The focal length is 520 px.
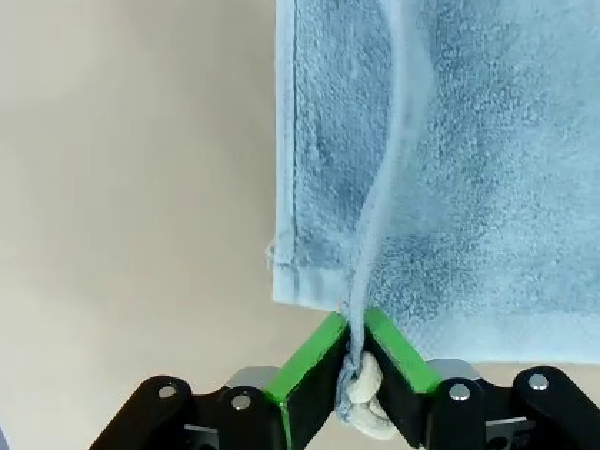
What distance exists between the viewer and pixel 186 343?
9.08 inches

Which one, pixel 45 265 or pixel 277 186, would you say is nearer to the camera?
pixel 277 186

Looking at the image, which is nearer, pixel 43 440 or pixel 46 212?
pixel 46 212

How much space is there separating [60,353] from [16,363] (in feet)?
0.140

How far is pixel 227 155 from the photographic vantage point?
0.636 feet

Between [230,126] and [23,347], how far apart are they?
7.17 inches

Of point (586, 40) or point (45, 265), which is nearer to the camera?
point (586, 40)

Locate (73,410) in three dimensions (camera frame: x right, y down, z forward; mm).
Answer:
(-132, 107, 268)

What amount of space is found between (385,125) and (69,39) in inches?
5.21

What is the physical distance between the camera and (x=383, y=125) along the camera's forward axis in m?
0.177

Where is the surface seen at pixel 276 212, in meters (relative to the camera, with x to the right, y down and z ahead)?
(-0.009, -0.005, 0.197)

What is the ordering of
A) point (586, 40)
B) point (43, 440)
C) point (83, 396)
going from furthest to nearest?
1. point (43, 440)
2. point (83, 396)
3. point (586, 40)

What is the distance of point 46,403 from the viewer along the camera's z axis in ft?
0.895

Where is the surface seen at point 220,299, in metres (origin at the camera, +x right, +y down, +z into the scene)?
(-0.034, 0.032, 0.218)

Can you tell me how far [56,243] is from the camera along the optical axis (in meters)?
0.226

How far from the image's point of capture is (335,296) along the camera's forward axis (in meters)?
0.204

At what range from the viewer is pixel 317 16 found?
16.9 centimetres

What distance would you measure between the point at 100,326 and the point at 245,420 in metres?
0.151

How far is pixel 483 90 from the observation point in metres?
0.167

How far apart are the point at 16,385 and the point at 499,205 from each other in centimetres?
28.4

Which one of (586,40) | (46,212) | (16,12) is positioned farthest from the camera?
(46,212)

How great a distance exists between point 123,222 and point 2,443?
220.3 cm

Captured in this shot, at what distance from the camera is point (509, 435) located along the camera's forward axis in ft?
0.373
